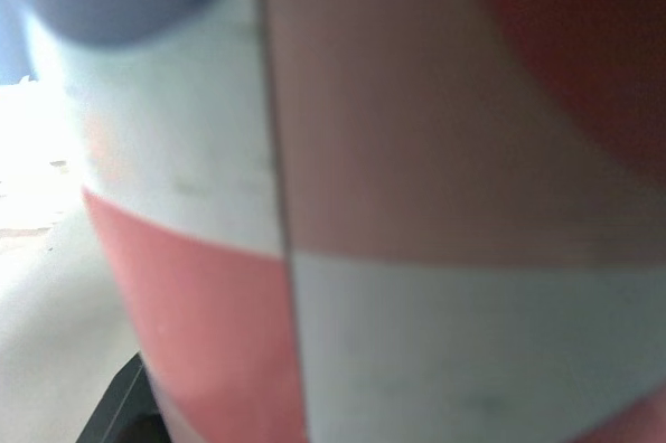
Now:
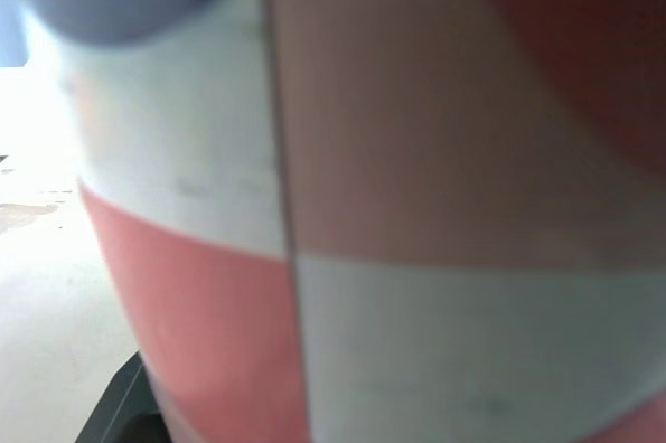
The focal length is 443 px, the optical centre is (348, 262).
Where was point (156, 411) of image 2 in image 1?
on the gripper
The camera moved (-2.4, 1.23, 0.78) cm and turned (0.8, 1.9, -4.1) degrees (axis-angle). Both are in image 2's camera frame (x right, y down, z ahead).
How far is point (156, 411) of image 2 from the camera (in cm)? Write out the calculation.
In image 1: it moves with the camera, so can't triangulate
Depth by eye ≈ 6.2 cm
